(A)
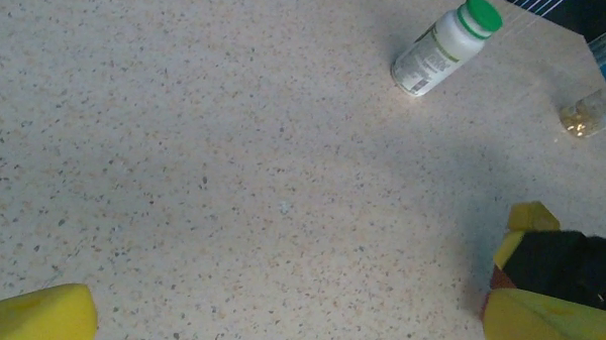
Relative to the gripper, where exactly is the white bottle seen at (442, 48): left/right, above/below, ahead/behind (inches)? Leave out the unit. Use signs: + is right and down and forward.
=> [5.7, 0.0, 12.5]
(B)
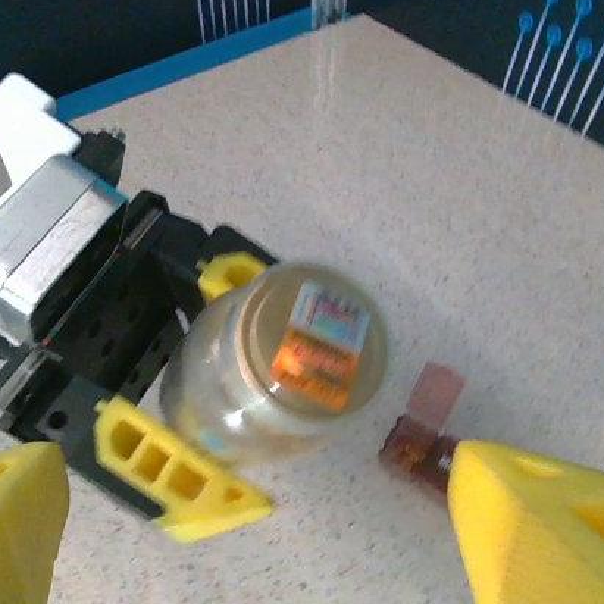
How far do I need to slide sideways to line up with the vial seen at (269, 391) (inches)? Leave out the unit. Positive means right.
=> 0.1
